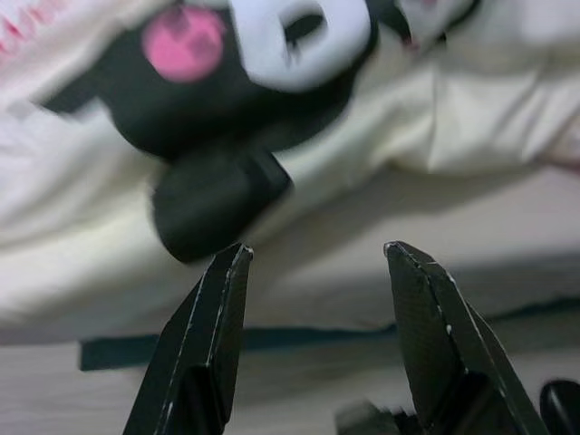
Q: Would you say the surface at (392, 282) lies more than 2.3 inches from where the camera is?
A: Yes
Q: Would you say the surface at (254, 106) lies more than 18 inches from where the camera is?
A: No
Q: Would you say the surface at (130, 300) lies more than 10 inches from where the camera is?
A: No
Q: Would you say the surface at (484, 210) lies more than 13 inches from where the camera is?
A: No
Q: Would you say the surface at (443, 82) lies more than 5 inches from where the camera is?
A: Yes
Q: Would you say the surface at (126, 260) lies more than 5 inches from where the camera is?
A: Yes
